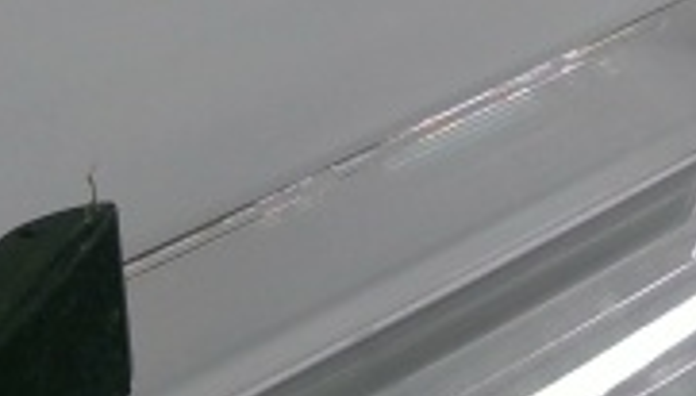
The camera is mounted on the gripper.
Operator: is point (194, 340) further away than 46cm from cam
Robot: nope
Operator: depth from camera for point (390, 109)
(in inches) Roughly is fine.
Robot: 10in
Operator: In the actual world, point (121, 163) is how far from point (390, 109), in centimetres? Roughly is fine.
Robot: 9cm
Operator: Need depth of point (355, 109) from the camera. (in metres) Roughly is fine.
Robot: 0.26m
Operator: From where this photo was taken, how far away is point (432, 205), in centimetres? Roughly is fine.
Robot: 24cm
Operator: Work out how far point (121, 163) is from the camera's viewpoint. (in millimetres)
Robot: 261mm
